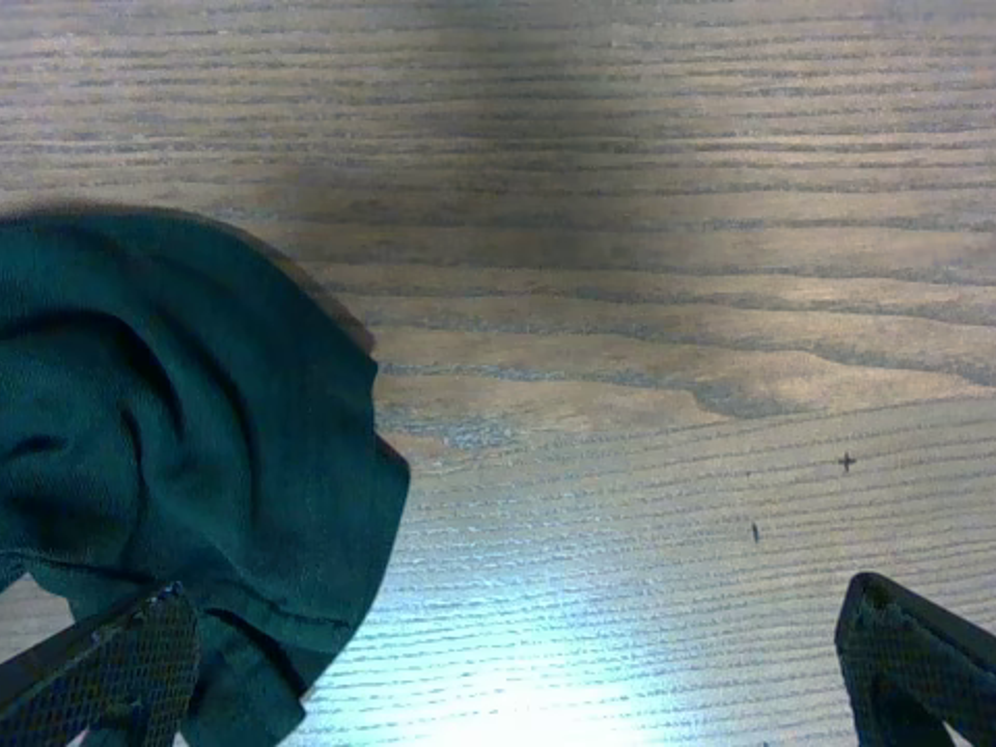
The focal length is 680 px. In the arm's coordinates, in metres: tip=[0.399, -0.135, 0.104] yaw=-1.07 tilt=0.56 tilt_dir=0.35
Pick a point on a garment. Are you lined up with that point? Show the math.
Garment: at (104, 407)
Spot straight below the gripper: (463, 521)
Offset right in the image: about -0.095 m
Offset up in the image: about 0.032 m
Image right, in the arm's axes = (cos(yaw), sin(yaw)) = (cos(-1.07), sin(-1.07)) = (0.480, -0.877)
Image up, in the arm's axes = (-sin(yaw), cos(yaw)) = (0.877, 0.480)
Move = offset right * image right + offset up * image up = -0.095 * (0.480, -0.877) + 0.032 * (0.877, 0.480) = (-0.018, 0.099) m
Goal = tip + move = (0.399, -0.135) + (-0.018, 0.099) = (0.381, -0.036) m
Distance to move = sqrt((-0.018)^2 + 0.099^2) = 0.101 m
Lined up (within 0.02 m)? 0.101 >= 0.02, so no
